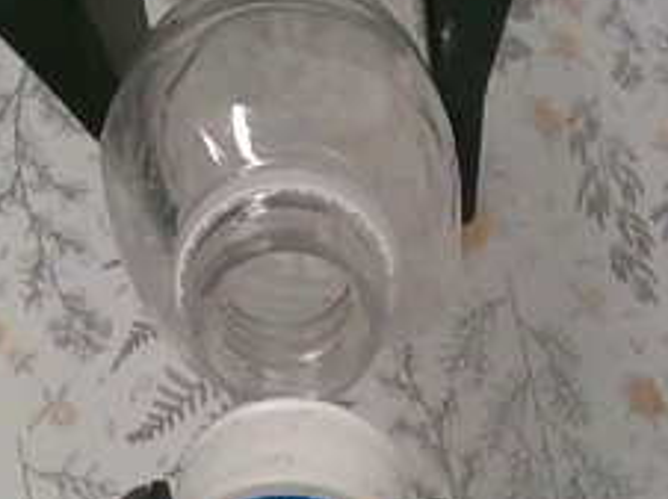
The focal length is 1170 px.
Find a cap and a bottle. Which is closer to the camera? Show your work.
Cap: pixel (288, 494), depth: about 13.3 cm
Bottle: pixel (276, 140), depth: about 17.3 cm
Depths: 13.3 < 17.3
Answer: cap
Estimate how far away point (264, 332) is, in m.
0.17
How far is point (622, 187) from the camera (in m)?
0.54
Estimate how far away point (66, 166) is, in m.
0.48
